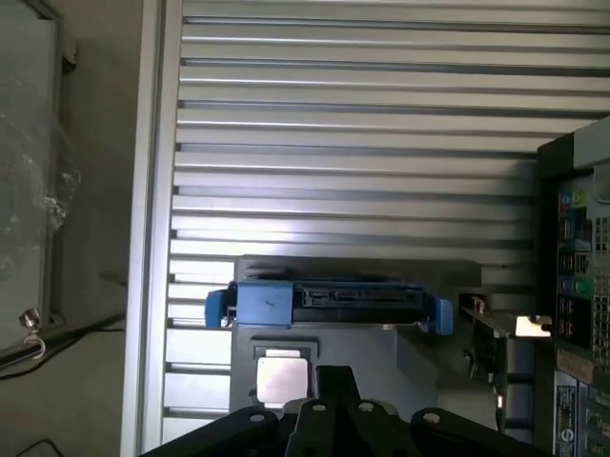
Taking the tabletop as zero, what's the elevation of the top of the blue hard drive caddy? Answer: 6.5 in
